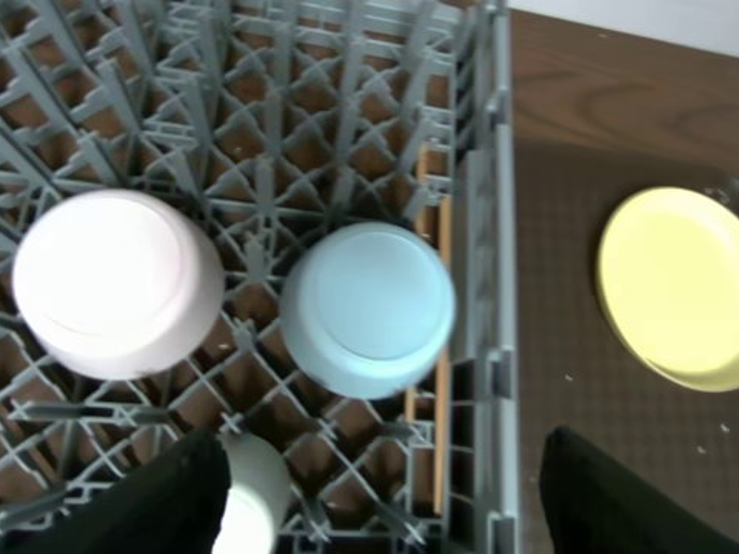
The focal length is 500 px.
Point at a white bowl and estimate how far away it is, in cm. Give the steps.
Pixel: (117, 266)
Edges: (42, 217), (189, 350)
Span in the image = √((189 − 42)² + (350 − 217)²) = 198 px
Real span ≈ 11.1 cm
Depth = focal length × real span ÷ span in the image = 500 × 11.1 ÷ 198 = 28.0 cm
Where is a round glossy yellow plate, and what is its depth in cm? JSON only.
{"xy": [688, 291], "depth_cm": 45.8}
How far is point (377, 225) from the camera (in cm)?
31.8
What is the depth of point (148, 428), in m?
0.333
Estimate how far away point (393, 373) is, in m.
0.296
